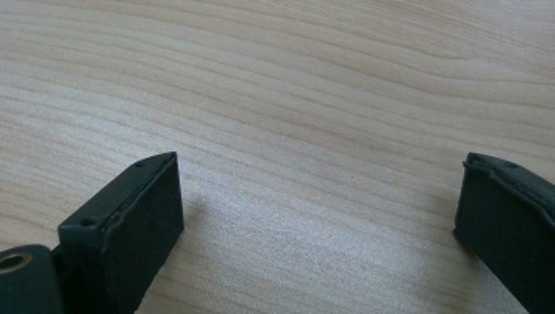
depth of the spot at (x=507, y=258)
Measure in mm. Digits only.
73

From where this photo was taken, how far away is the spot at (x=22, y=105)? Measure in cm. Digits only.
13.0

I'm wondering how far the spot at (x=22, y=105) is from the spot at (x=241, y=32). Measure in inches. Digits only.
3.5

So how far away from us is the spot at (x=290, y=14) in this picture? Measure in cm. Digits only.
14.7

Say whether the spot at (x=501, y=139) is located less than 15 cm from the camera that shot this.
Yep.

